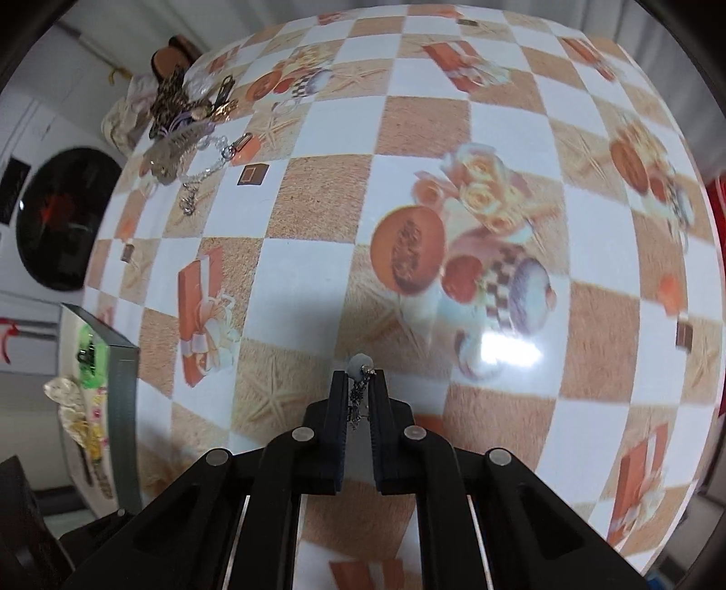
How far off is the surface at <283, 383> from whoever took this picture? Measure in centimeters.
About 15.7 centimeters.
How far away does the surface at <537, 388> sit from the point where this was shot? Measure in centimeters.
12.1 centimeters from the camera.
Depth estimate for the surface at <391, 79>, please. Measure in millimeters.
Looks like 173 millimeters.
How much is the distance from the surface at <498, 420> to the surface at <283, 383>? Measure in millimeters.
roughly 123 millimeters
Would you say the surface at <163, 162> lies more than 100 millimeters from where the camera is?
yep
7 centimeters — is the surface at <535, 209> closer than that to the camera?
nope
